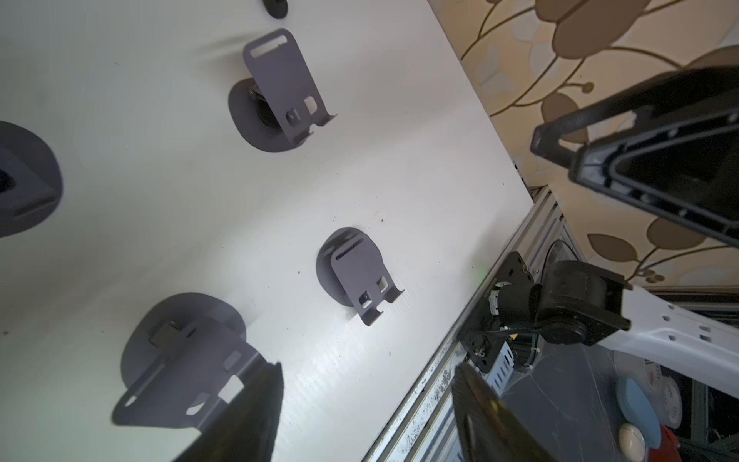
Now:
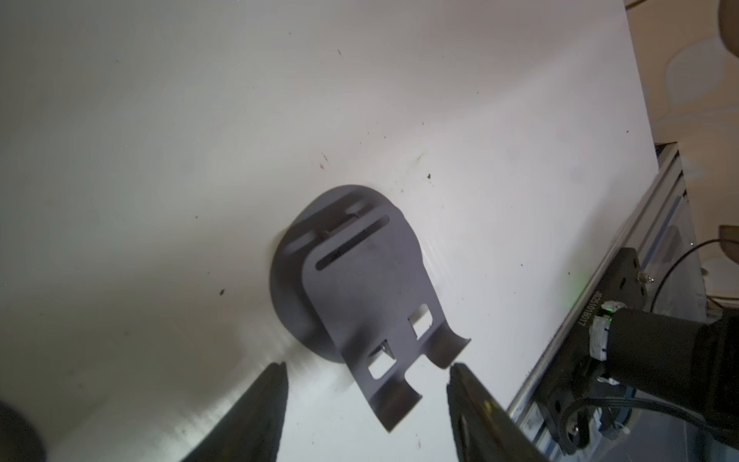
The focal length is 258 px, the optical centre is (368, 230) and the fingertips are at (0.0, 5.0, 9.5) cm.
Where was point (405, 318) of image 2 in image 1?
[375, 282]
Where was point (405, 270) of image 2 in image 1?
[373, 262]
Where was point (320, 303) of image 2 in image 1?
[339, 274]
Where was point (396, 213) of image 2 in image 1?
[366, 237]
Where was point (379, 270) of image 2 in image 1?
[362, 261]
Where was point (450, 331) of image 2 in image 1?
[396, 288]
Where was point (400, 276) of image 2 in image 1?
[371, 264]
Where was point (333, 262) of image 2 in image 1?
[342, 257]
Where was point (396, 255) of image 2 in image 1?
[368, 254]
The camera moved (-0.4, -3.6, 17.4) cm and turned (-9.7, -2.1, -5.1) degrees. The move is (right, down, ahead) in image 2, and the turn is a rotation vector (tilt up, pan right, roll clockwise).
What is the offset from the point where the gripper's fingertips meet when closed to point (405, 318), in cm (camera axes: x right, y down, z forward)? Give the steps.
Same point in image 1: (375, 282)
Lens distortion: small
Corrected for the turn = (375, 282) rotated by (9.7, 2.1, 5.1) degrees = (382, 239)
Disparity in y = 239 - 318 = -79 px
Pixels from centre = 239 - 230 = 9 px
Depth = (focal length * move down - pixels from centre * move ahead) / disparity = (258 * (-3.6) - 9 * 17.4) / (-79) = (-928.8 - 156.6) / (-79) = -1085.4 / (-79) = 13.7 cm
Right of the camera ≈ 2.0 cm
Down from the camera ≈ 4.4 cm
From the fingertips = (right, down, depth) - fingertips = (2.0, 4.4, 13.7) - (0.0, 5.0, 9.5) = (2.0, -0.6, 4.2) cm
If I closed now, would that point be between the fingertips? no
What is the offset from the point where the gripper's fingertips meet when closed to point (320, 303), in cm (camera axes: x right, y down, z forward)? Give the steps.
Same point in image 1: (339, 274)
Lens distortion: small
Corrected for the turn = (339, 274) rotated by (9.7, 2.1, 5.1) degrees = (347, 228)
Disparity in y = 228 - 303 = -75 px
Pixels from centre = 228 - 230 = -2 px
Depth = (focal length * move down - pixels from centre * move ahead) / disparity = (258 * (-3.6) - (-2) * 17.4) / (-75) = (-928.8 - (-34.8)) / (-75) = -894 / (-75) = 11.9 cm
Right of the camera ≈ -2.2 cm
Down from the camera ≈ 3.2 cm
From the fingertips = (right, down, depth) - fingertips = (-2.2, 3.2, 11.9) - (0.0, 5.0, 9.5) = (-2.2, -1.8, 2.4) cm
If I closed now, would that point be between the fingertips? no
